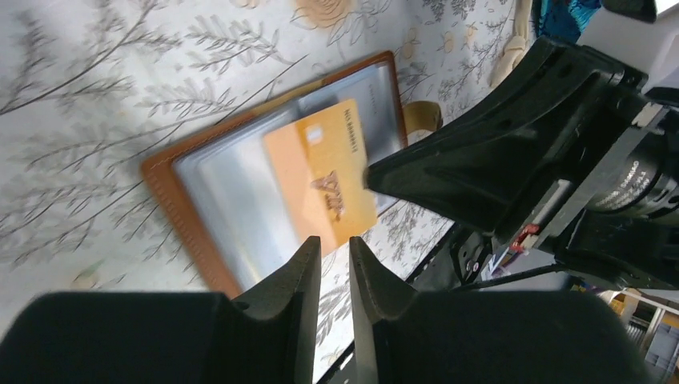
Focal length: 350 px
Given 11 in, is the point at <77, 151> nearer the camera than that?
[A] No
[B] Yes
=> [B]
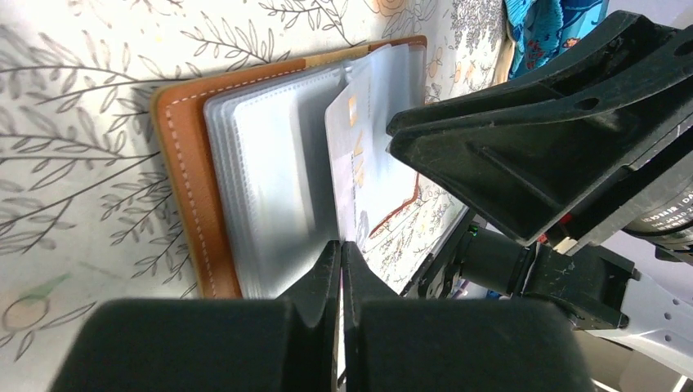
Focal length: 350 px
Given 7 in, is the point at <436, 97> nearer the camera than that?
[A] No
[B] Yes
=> [A]
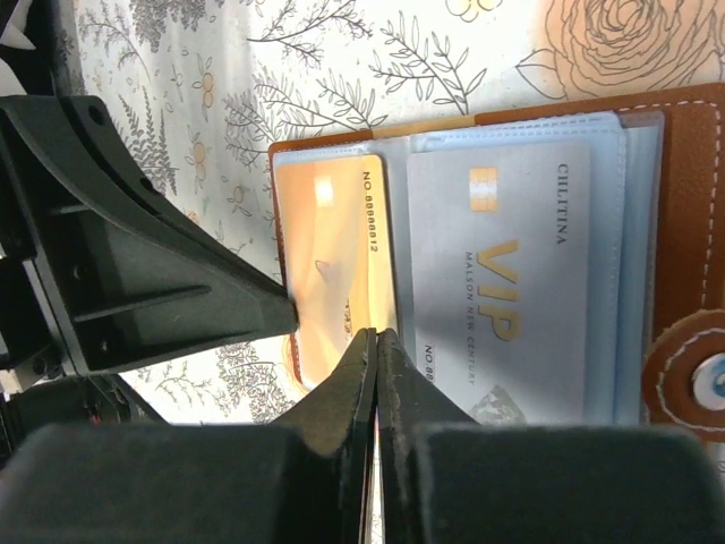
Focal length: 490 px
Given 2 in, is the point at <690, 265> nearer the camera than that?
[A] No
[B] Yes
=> [A]
